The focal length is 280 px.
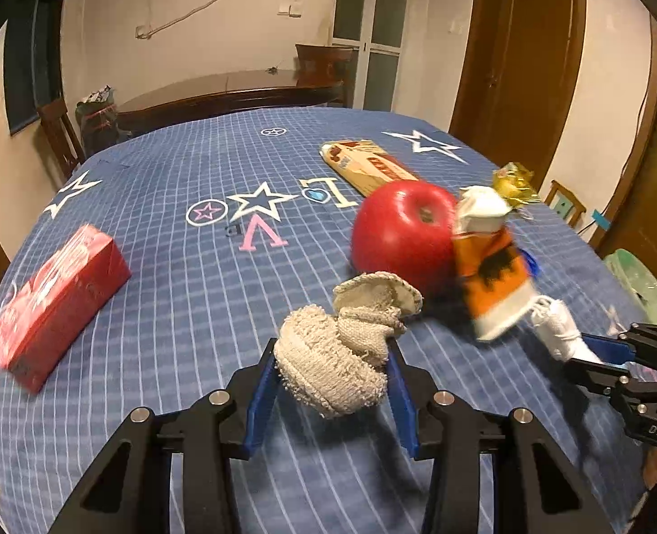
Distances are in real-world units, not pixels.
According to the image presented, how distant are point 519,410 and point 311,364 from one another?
7.3 centimetres

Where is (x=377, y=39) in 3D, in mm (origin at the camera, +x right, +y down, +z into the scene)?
(380, -1839, 1641)

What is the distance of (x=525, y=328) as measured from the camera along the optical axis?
166mm

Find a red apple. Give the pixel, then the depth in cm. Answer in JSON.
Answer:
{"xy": [405, 233], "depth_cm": 14.5}

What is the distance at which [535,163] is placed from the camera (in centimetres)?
130.1

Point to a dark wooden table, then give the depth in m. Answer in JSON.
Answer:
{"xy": [224, 92], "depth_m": 0.748}

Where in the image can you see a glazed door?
(373, 35)

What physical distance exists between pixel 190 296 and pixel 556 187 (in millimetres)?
1632

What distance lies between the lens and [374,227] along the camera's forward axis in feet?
0.51

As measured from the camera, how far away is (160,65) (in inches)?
49.44

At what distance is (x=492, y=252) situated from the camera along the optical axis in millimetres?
142

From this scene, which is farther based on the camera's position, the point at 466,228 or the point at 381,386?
the point at 466,228

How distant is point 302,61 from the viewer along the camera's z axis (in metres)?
1.53

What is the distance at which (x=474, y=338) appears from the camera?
0.16 metres

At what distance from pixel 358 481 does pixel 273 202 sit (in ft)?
0.74

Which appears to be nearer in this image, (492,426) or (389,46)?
(492,426)

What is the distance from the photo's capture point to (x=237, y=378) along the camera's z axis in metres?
0.09

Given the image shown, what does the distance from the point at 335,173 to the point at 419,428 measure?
0.28 meters

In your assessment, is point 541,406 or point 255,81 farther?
point 255,81

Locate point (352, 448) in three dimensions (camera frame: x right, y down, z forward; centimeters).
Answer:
(1.1, 8.5, 10.9)
